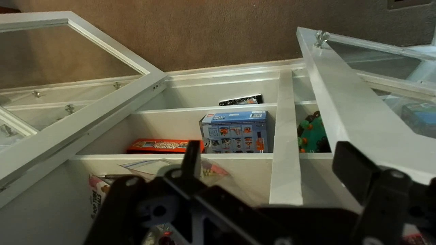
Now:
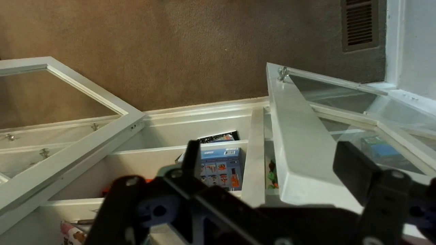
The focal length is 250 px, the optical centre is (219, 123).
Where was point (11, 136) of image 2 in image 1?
[37, 93]
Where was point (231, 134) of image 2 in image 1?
[255, 98]
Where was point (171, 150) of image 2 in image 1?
[195, 111]
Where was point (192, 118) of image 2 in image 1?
[215, 80]
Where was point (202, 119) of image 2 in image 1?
[225, 82]
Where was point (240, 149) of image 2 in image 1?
[267, 112]
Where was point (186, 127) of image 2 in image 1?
[209, 89]
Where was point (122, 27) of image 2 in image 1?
out of view
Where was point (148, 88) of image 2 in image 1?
[170, 48]
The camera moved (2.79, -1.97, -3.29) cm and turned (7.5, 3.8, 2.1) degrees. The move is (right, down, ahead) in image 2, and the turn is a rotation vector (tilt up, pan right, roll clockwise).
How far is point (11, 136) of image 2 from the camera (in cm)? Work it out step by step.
Same point in image 1: (37, 93)
Lens distortion: small
With the camera's turn undone = (37, 93) rotated by (-7.5, -3.8, -2.1) degrees = (11, 132)
Shift in y = 132 - 136 = -4 px, too small to triangulate
Depth ≈ 115.6 cm
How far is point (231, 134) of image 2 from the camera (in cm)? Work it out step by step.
Same point in image 1: (255, 98)
Lens distortion: small
With the camera's turn undone = (255, 98) rotated by (-7.5, -3.8, -2.1) degrees = (238, 130)
Shift in x = 238 - 231 = 7 px, too small to triangulate
Depth ≈ 110.5 cm
